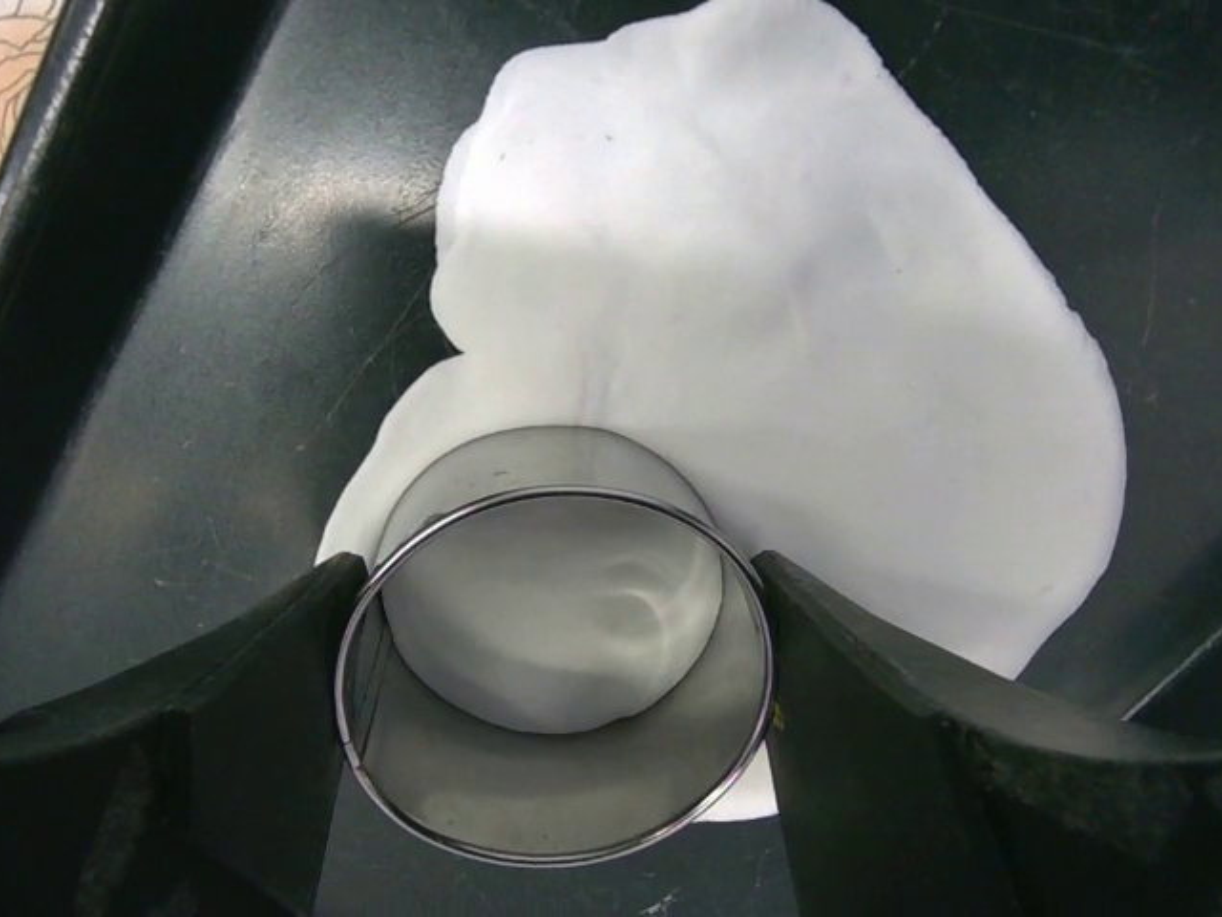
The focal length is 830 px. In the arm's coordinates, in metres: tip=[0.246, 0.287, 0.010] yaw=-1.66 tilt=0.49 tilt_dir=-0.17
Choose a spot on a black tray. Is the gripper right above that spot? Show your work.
Black tray: pixel (189, 335)
Spot straight below the gripper: (555, 569)
Gap right in the image ≈ -0.061 m
Gap up in the image ≈ 0.042 m
Image right, in the arm's axes = (cos(yaw), sin(yaw)) = (cos(-1.66), sin(-1.66)) = (-0.089, -0.996)
Image up, in the arm's axes = (-sin(yaw), cos(yaw)) = (0.996, -0.089)
Move = gap right × image right + gap up × image up = -0.061 × (-0.089, -0.996) + 0.042 × (0.996, -0.089) = (0.047, 0.057) m
Target = tip + move = (0.246, 0.287) + (0.047, 0.057) = (0.293, 0.344) m
Distance to move = √(0.047² + 0.057²) = 0.074 m
Lined up (within 0.02 m)? 0.074 ≥ 0.02, so no
